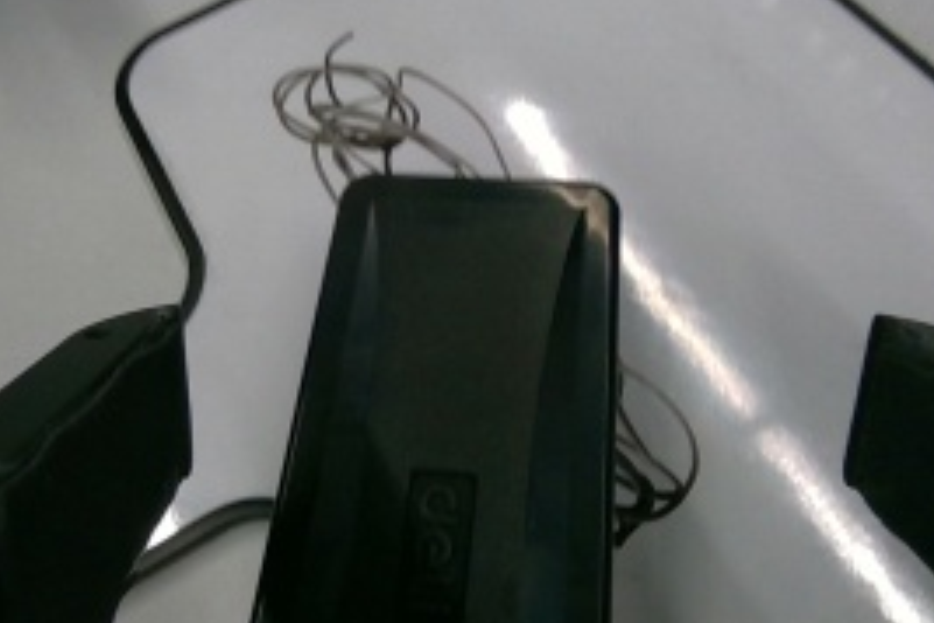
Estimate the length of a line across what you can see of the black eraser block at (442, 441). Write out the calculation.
Real span ≈ 4.8 cm
Opposite edges: (292, 437), (614, 447)
Apparent span = √((614 − 292)² + (447 − 437)²) = 322 px
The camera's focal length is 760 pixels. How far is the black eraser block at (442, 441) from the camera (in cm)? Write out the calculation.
Distance from the camera = focal length × real span / apparent span = 760 × 4.8 / 322 = 11.3 cm
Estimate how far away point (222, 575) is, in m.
0.14
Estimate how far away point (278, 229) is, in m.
0.17
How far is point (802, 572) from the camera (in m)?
0.13
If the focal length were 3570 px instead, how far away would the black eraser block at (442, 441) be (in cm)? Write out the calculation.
Distance from the camera = focal length × real span / apparent span = 3570 × 4.8 / 322 = 53.2 cm
